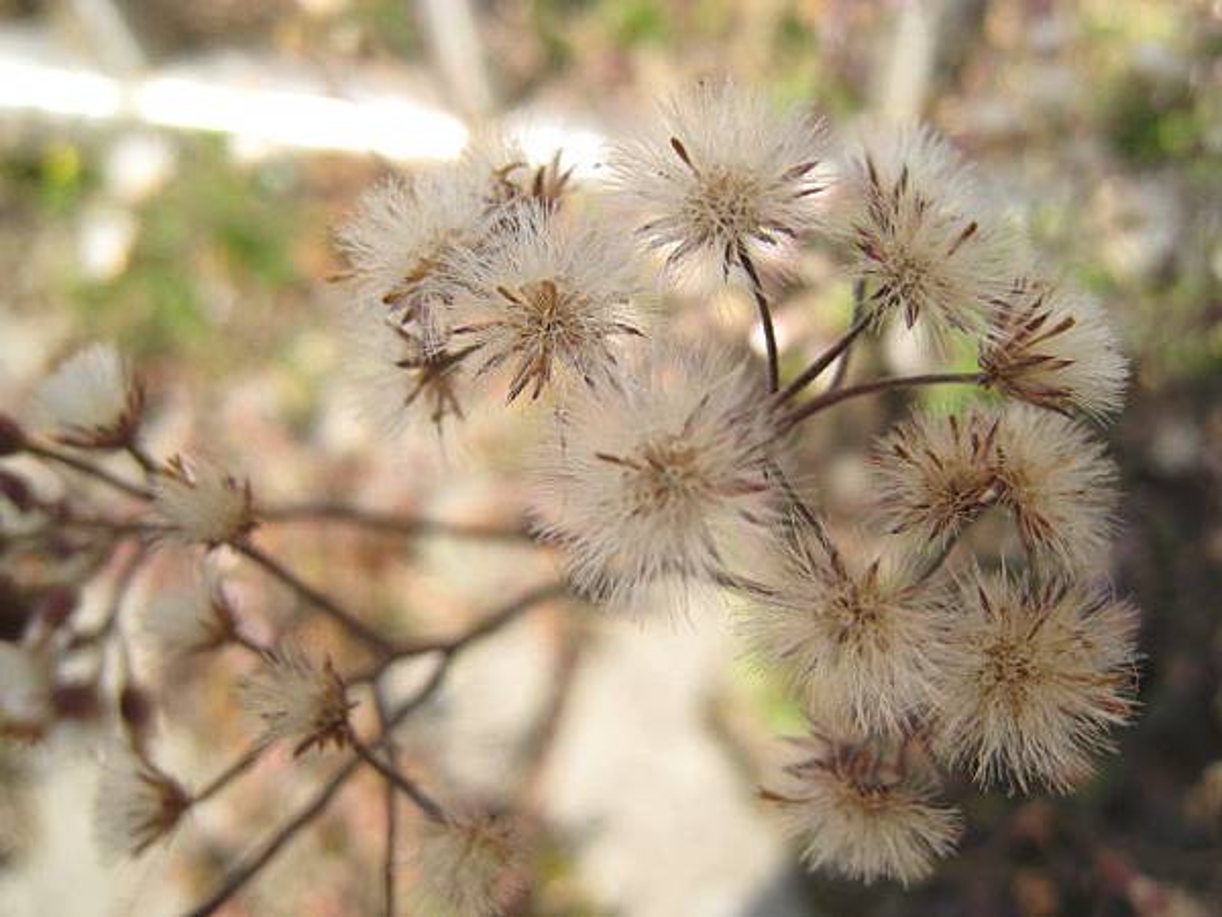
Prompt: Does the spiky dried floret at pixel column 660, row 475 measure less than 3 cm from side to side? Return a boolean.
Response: True

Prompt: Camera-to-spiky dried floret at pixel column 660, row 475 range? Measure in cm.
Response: 8.9

